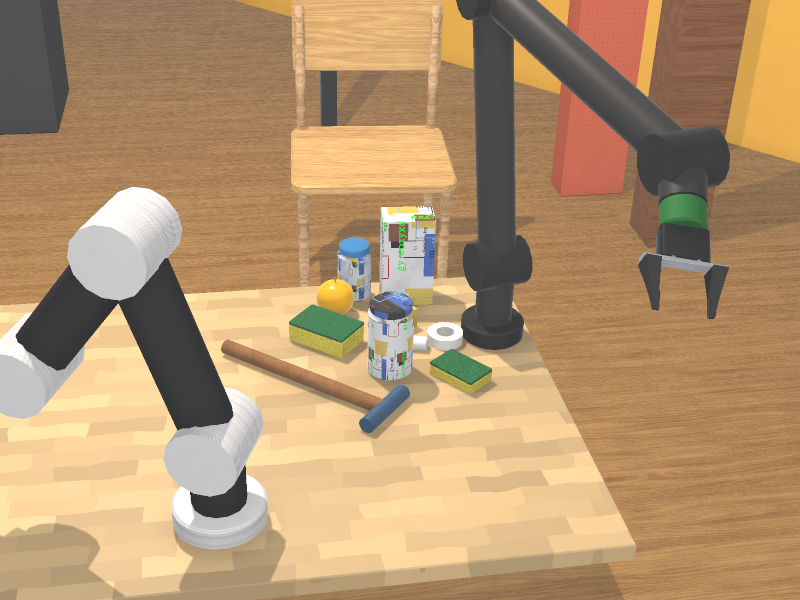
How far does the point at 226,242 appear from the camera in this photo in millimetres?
3552

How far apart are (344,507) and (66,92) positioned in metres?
3.537

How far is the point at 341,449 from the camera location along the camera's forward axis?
167.2cm

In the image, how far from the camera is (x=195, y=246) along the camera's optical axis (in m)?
3.523

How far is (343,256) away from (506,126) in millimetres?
411

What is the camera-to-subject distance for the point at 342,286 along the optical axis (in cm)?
197.8

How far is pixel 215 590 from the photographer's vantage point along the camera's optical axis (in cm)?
142.0

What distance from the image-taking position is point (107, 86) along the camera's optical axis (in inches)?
187.87

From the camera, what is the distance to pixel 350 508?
5.109 ft

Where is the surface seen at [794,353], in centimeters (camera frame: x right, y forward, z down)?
(110.5, 307.0, 15.0)

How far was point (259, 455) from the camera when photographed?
5.427 ft

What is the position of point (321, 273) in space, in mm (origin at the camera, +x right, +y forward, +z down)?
(-243, 3392, -82)

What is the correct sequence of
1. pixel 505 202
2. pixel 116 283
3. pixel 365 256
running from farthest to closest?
pixel 365 256
pixel 505 202
pixel 116 283

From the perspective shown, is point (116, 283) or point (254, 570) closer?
point (116, 283)

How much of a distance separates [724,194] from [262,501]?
2890 mm

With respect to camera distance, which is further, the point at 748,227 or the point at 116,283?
the point at 748,227

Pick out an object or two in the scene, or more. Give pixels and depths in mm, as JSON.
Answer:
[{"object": "sponge", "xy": [460, 371], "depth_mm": 1817}]

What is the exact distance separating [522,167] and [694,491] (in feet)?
6.100
